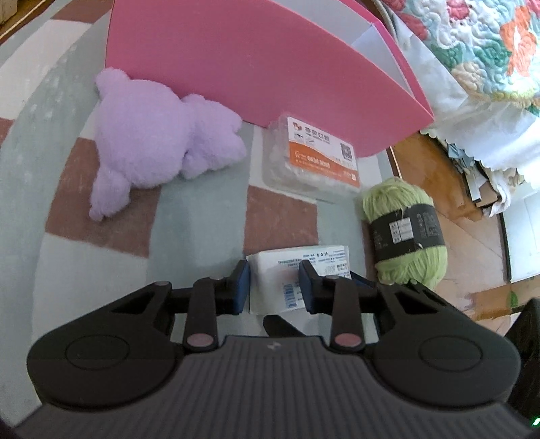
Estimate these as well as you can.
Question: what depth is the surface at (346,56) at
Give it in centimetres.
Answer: 14.1 centimetres or so.

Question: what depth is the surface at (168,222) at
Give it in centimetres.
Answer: 14.8 centimetres or so.

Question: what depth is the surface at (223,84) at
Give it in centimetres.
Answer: 16.5 centimetres or so.

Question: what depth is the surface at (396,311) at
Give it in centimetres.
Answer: 7.0 centimetres or so.

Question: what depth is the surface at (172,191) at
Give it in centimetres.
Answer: 15.5 centimetres or so.

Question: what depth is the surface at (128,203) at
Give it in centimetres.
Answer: 13.7 centimetres or so.

